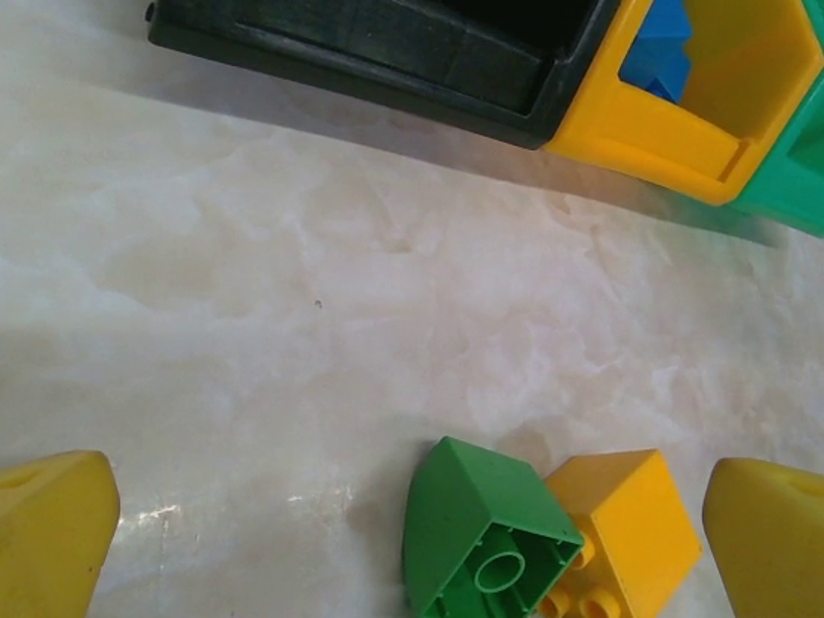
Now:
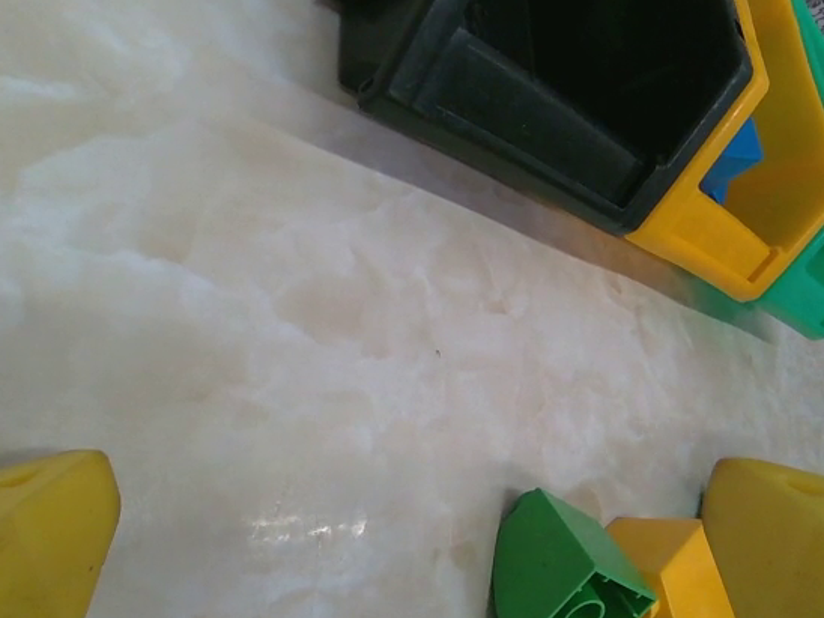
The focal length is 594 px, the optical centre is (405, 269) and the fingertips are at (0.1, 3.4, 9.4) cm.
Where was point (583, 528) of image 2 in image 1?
[495, 474]
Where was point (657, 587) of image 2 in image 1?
[589, 529]
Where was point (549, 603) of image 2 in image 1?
[450, 561]
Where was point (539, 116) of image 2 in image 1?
[384, 21]
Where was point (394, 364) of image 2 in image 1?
[259, 322]
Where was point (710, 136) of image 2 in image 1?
[616, 15]
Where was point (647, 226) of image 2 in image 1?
[564, 132]
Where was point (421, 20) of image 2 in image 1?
out of view
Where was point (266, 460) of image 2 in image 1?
[88, 442]
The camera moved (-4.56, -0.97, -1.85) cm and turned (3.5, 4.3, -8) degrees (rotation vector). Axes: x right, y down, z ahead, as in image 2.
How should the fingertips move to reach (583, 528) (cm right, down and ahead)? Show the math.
In image 1: (495, 474)
Lens distortion: small
Corrected for the turn = (495, 474) rotated by (-3.5, -4.3, 8) degrees = (419, 522)
Parallax in x = 419 - 583 = -164 px
Pixels from centre = 419 - 405 = 14 px
Depth = (focal length * move right - pixels from centre * move ahead) / parallax = (594 * (-4.56) - 14 * (-1.85)) / (-164) = (-2708.64 - (-25.9)) / (-164) = -2682.74 / (-164) = 16.4 cm
Right of the camera = (x - centre x) * depth / focal length = (583 - 405) * 16.4 / 594 = 4.9 cm
Down from the camera = (y - centre y) * depth / focal length = (528 - 269) * 16.4 / 594 = 7.2 cm
From the fingertips = (right, down, depth) - fingertips = (4.9, 7.2, 16.4) - (0.1, 3.4, 9.4) = (4.8, 3.8, 7.0) cm
Between the fingers? no
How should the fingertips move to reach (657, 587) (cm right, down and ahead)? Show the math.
In image 1: (589, 529)
Lens distortion: small
Corrected for the turn = (589, 529) rotated by (-3.5, -4.3, 8) degrees = (505, 589)
Parallax in x = 505 - 657 = -152 px
Pixels from centre = 505 - 405 = 100 px
Depth = (focal length * move right - pixels from centre * move ahead) / parallax = (594 * (-4.56) - 100 * (-1.85)) / (-152) = (-2708.64 - (-185)) / (-152) = -2523.64 / (-152) = 16.6 cm
Right of the camera ≈ 7.2 cm
Down from the camera ≈ 9.0 cm
From the fingertips = (right, down, depth) - fingertips = (7.2, 9.0, 16.6) - (0.1, 3.4, 9.4) = (7.1, 5.6, 7.2) cm
Between the fingers? no
